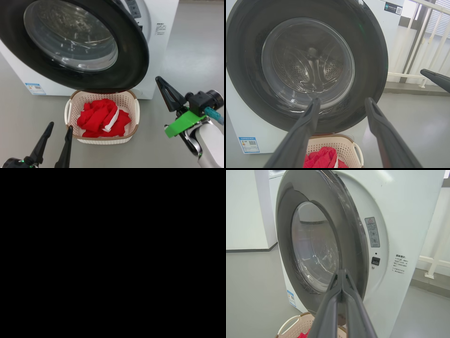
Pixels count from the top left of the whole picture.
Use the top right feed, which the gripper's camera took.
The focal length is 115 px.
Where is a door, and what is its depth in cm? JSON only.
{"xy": [368, 59], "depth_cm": 35.9}
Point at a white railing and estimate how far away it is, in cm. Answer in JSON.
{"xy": [444, 33], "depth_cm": 139.0}
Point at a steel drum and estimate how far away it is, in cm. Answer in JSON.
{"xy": [302, 71], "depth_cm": 44.0}
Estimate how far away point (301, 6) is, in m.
0.298
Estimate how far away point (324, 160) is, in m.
0.442
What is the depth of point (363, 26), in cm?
31.4
